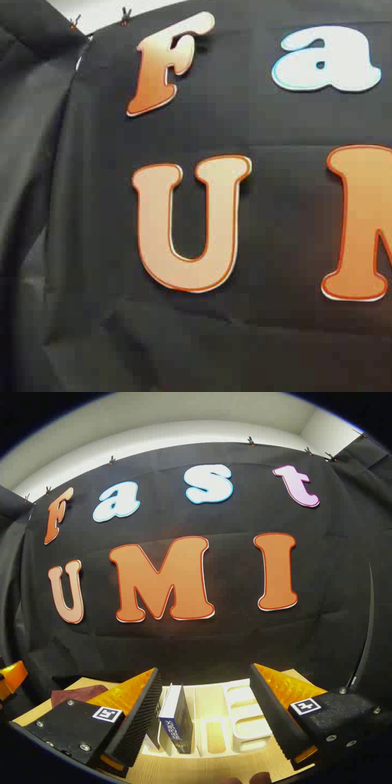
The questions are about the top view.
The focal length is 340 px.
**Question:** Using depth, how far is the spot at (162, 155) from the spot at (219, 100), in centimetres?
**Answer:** Approx. 20.8 cm.

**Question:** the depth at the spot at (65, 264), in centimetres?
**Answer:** Approx. 82.0 cm.

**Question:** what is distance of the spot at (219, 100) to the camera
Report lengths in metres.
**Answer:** Approx. 0.804 m.

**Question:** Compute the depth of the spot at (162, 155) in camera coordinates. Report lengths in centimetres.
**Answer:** Approx. 81.4 cm.

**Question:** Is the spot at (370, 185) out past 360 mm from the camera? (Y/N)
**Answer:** Y.

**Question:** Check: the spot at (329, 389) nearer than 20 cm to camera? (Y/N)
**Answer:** N.

